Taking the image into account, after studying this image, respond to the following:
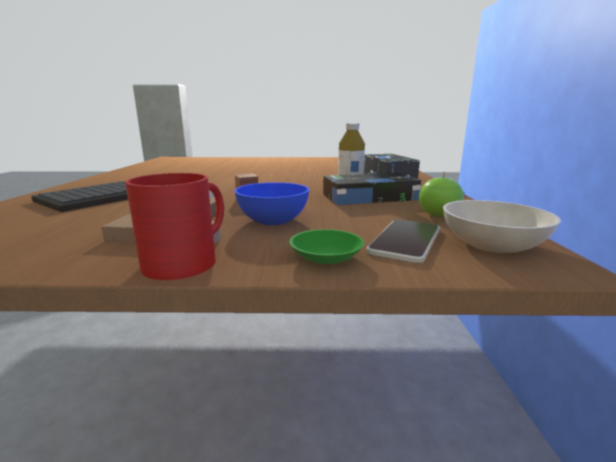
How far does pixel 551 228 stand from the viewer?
15.12 inches

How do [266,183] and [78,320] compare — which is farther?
[78,320]

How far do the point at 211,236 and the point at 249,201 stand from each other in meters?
0.13

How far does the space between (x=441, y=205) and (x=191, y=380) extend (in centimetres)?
93.3

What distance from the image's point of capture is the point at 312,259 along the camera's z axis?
378mm

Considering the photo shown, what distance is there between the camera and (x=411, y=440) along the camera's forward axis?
34.63 inches

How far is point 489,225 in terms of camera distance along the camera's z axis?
1.271 ft

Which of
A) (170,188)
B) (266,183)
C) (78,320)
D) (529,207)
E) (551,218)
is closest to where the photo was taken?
(170,188)

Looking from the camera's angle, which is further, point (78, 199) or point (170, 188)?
point (78, 199)

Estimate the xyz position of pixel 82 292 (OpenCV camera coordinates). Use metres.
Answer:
(-0.224, 0.062, 0.344)

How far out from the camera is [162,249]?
1.130ft

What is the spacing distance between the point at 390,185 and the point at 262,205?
11.24 inches

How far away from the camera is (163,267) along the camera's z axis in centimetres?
35.1

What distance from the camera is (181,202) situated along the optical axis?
33.7 cm

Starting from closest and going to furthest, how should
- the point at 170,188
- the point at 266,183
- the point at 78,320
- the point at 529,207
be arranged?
the point at 170,188 → the point at 529,207 → the point at 266,183 → the point at 78,320

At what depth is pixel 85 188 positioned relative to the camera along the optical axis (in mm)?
717

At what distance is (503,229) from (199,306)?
13.21 inches

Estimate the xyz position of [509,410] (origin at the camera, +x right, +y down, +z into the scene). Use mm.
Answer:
(563, 503, 969)

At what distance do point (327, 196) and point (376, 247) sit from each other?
0.30 m

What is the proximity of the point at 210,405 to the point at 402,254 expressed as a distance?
846 millimetres

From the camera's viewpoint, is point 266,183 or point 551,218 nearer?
point 551,218

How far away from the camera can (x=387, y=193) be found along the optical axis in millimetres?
665

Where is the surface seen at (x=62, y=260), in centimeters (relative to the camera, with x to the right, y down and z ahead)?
(-28.6, 3.5, 40.3)
